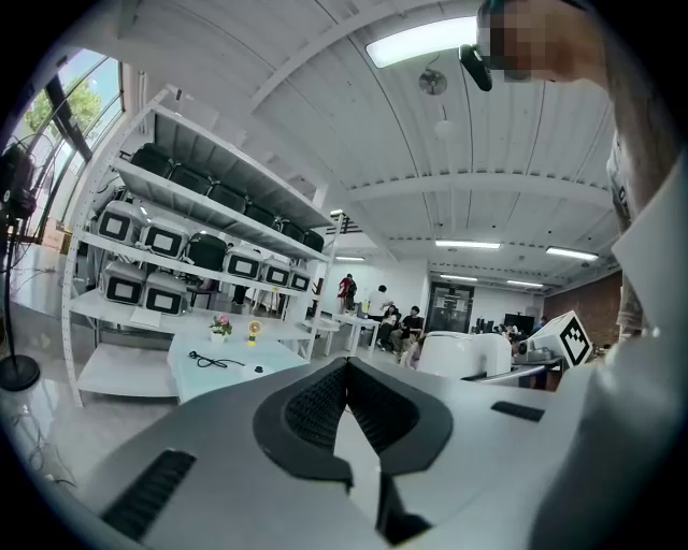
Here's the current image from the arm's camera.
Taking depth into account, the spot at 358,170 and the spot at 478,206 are 7 ft apart.
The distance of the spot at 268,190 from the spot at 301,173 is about 3 ft.
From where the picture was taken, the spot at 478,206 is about 7 ft away.
